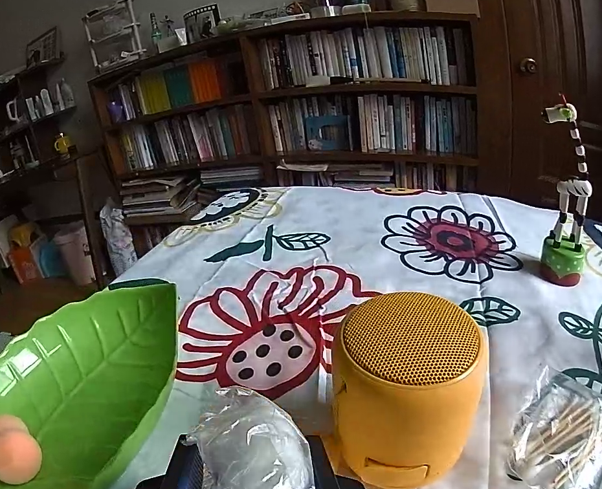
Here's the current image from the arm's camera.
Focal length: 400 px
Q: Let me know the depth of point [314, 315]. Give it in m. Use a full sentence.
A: Looking through the camera, point [314, 315] is about 0.302m away.
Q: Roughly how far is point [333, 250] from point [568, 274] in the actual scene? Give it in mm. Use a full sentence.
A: The segment joining point [333, 250] and point [568, 274] has a length of 230mm.
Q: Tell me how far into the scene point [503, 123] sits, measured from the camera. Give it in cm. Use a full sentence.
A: Point [503, 123] is at a depth of 133.7cm.
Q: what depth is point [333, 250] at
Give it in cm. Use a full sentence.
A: Point [333, 250] has a depth from the camera of 39.4cm.
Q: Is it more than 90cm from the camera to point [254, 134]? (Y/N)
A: Y.
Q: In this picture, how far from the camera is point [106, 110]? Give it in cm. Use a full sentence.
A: The z-distance from the camera to point [106, 110] is 166.1cm.
